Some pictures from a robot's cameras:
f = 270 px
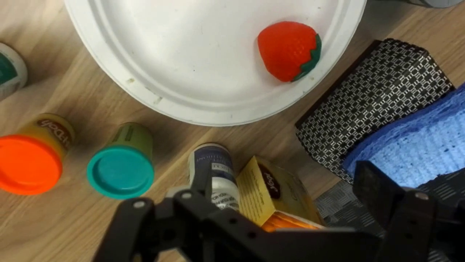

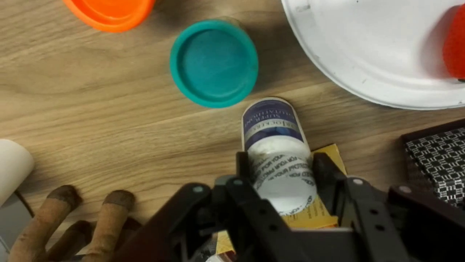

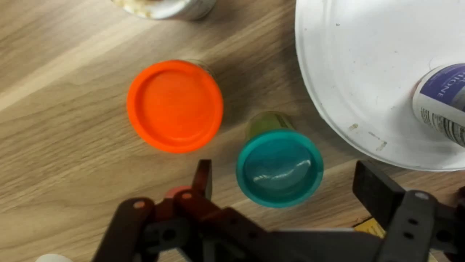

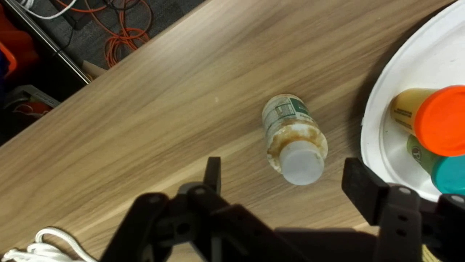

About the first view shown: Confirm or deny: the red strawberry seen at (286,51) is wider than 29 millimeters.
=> yes
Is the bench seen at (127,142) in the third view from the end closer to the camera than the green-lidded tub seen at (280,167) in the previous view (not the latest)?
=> no
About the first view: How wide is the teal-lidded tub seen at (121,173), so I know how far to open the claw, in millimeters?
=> 63 millimeters
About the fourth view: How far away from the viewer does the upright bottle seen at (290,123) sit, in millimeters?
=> 178 millimeters
